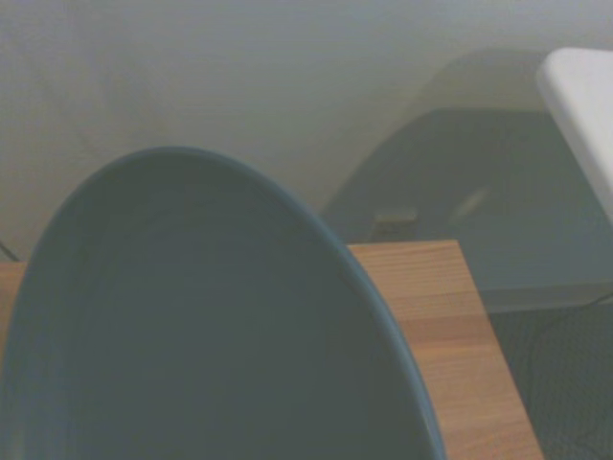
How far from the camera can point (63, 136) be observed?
0.69m

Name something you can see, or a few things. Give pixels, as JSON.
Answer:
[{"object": "green plate", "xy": [192, 325]}]

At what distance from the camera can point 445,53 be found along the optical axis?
0.67 meters

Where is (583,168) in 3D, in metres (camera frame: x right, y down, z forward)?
(0.261, -0.061, 0.556)

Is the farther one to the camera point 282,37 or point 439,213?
point 439,213

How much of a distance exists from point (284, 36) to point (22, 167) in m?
0.36

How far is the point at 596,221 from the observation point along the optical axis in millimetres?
1100

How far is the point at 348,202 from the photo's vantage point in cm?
90.9

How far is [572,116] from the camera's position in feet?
1.86

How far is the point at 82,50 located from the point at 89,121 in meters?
0.10

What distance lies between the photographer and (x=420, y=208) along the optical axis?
0.96 m

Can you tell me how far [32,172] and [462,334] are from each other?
0.57 m

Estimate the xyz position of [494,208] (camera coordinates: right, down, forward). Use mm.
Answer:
(321, -42, 1001)

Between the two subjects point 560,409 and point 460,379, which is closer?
point 460,379

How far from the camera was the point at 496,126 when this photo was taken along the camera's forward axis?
2.642 feet

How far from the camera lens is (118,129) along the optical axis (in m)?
0.69

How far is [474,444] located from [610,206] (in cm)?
28.0

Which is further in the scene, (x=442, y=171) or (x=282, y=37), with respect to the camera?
(x=442, y=171)
